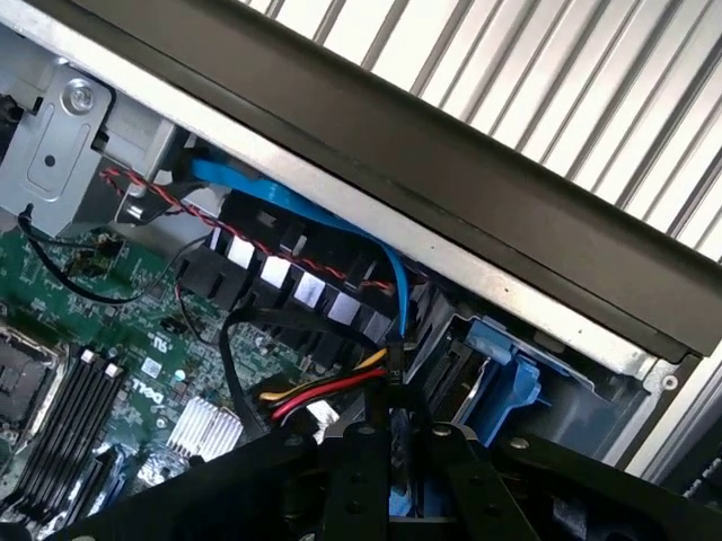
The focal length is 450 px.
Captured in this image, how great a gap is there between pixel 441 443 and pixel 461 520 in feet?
0.10

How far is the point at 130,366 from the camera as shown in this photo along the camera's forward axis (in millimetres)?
331

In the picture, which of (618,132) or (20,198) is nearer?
(20,198)

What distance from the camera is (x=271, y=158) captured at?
154 millimetres

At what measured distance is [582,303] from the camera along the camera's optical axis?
0.15 metres

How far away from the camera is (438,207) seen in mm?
149

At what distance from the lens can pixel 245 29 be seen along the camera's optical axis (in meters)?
0.15

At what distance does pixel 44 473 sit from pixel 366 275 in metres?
0.32

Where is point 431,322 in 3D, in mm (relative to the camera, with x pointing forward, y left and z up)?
(207, -33, -22)

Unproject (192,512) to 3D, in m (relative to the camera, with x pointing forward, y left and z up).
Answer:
(0.079, 0.030, -0.043)

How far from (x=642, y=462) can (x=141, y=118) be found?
10.57 inches

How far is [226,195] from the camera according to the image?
227mm

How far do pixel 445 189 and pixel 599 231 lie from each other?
0.05m

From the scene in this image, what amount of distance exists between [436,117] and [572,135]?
7.80 inches

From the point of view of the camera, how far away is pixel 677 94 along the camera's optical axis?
0.29 metres

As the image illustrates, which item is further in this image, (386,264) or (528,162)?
(386,264)

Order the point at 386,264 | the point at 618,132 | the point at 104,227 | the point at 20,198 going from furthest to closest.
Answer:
1. the point at 104,227
2. the point at 618,132
3. the point at 20,198
4. the point at 386,264

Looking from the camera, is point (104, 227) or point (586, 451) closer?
point (586, 451)

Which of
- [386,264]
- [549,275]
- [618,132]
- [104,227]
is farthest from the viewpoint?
[104,227]

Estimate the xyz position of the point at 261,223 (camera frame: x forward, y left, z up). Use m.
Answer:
(0.223, 0.050, 0.026)

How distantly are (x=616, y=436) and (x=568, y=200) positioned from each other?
0.274 feet

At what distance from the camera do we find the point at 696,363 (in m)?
0.14

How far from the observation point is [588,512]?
86 millimetres
